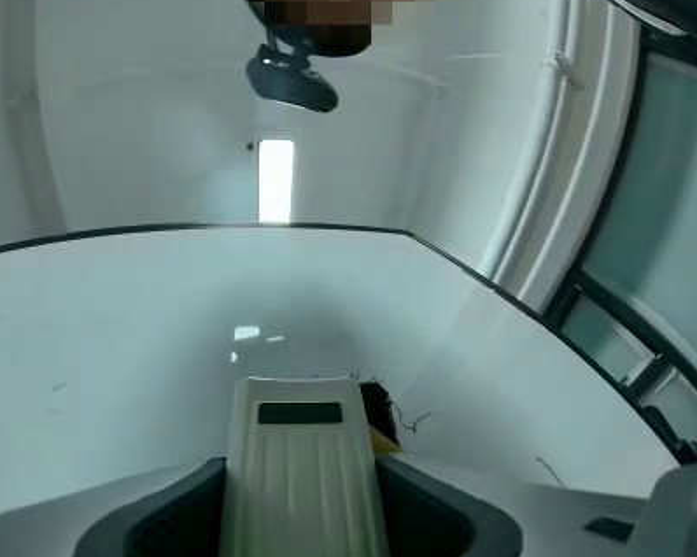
Going by depth from the camera, is the surface at (298, 542) the nearer one relative to the surface at (456, 430)?
Answer: yes
Are the camera and the surface at (293, 501) separated by more than 3 cm?
Answer: yes
i need the depth for the surface at (235, 451)
Round it. Tell me briefly.
Answer: 7 cm or so.
Do you think the surface at (281, 389) or the surface at (496, 396) is closer to the camera? Tell me briefly.
Answer: The surface at (281, 389).
Need depth of the surface at (260, 451) from the camera. Round it. Answer in a sentence.
Answer: The surface at (260, 451) sits about 7 cm away.
